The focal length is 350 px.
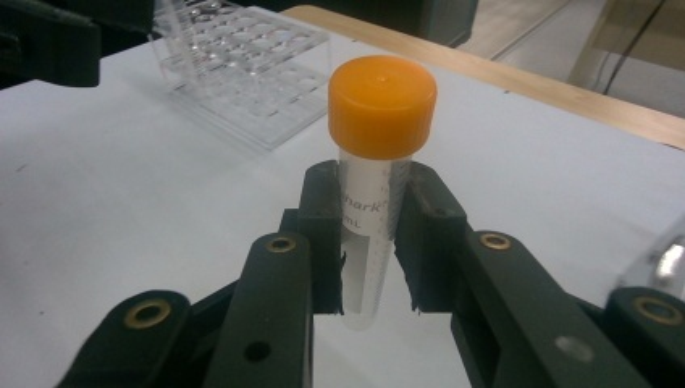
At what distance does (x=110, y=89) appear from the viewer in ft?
1.202

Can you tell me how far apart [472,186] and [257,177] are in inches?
6.46

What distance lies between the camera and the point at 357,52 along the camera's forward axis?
1.392ft

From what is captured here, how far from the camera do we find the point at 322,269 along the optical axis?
73mm

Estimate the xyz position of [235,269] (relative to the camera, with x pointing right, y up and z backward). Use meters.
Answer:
(-0.066, -0.046, -0.215)

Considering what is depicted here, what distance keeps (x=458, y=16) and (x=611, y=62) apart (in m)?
0.716

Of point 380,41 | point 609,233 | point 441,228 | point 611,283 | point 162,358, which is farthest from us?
point 380,41

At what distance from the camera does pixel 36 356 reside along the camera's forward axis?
7.07 inches

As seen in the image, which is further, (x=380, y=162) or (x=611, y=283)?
(x=611, y=283)

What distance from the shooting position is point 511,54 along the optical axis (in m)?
1.974

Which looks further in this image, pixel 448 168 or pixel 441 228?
pixel 448 168

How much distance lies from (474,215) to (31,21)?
0.799 feet

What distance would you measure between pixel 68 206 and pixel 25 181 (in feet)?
0.175

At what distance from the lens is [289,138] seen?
307mm

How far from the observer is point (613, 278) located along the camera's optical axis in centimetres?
20.9

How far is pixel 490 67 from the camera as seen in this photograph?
17.25 inches

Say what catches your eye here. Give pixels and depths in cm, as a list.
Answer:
- orange screw cap [382, 112]: 5.6 cm

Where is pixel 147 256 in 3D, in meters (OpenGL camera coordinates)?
(-0.123, -0.040, -0.222)
